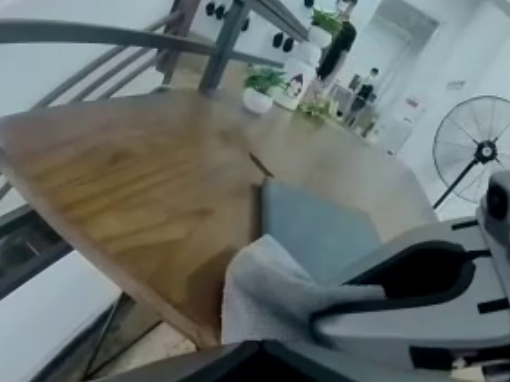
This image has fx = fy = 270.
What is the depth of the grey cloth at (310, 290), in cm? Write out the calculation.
Physical size ≈ 8.8 cm
Edge pixels: (226, 290), (381, 290)
Size in pixels = 381 - 226 = 155 px
Distance = focal length × physical size / size in pixels = 270 × 8.8 / 155 = 15.3 cm
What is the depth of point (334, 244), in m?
0.246
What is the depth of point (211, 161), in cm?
30.1
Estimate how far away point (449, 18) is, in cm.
274.4
